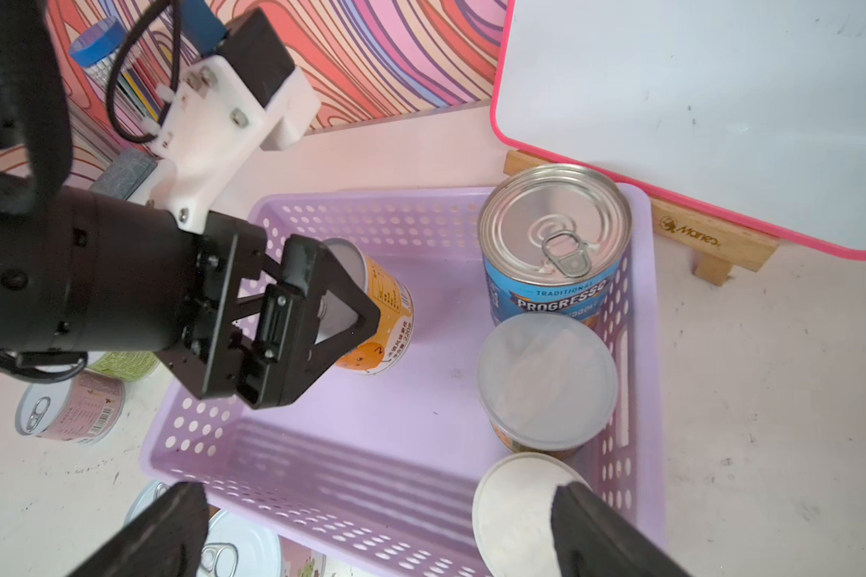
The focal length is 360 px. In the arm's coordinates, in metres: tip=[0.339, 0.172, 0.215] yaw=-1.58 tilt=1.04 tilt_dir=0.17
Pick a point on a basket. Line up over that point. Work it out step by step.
Basket: at (354, 468)
Spot straight below the gripper: (471, 523)
Error right in the picture ≈ -0.093 m
Error up in the picture ≈ 0.038 m
Picture right, in the arm's axes = (cos(yaw), sin(yaw)) = (cos(-1.58), sin(-1.58)) = (-0.009, -1.000)
Picture up, in the arm's axes = (-sin(yaw), cos(yaw)) = (1.000, -0.009)
Move = error right × picture right + error up × picture up = -0.093 × (-0.009, -1.000) + 0.038 × (1.000, -0.009) = (0.039, 0.093) m
Target = tip + move = (0.339, 0.172) + (0.039, 0.093) = (0.378, 0.265) m
Distance to move = √(0.039² + 0.093²) = 0.101 m
Already lined up (within 0.02 m)? 0.101 ≥ 0.02, so no
